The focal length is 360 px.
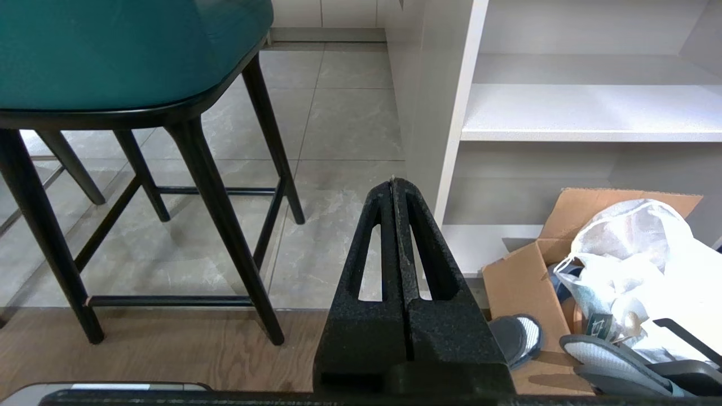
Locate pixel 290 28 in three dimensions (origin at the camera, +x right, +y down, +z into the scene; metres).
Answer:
(-0.419, -1.008, 2.072)

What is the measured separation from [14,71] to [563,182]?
109.7 cm

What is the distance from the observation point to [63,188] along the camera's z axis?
1141 millimetres

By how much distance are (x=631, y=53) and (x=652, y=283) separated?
51.3 cm

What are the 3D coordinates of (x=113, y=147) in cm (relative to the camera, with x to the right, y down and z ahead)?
(-91.7, -20.8, 131.4)

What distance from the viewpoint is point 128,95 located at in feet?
1.300

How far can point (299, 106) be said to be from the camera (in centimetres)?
154.8

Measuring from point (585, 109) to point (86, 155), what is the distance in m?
1.522

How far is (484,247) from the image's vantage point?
80.8 centimetres

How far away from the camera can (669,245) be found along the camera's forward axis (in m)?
0.499

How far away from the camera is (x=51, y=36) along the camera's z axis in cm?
34.9

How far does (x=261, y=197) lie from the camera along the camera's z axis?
1105mm

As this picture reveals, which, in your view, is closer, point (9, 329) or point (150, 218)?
point (9, 329)

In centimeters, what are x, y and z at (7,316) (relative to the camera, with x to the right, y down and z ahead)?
(-79.9, 25.1, 80.1)

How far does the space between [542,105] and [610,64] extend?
27.6cm

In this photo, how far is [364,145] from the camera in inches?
52.04

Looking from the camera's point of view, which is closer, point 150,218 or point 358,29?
point 150,218

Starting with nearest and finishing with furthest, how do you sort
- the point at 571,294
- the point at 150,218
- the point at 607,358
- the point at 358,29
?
the point at 607,358 → the point at 571,294 → the point at 150,218 → the point at 358,29

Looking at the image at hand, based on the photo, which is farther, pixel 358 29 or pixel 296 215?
pixel 358 29

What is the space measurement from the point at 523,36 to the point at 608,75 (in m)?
0.182

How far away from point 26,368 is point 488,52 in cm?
114.5

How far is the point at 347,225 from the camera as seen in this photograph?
40.19 inches

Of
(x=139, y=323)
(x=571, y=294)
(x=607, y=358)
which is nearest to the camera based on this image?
(x=607, y=358)
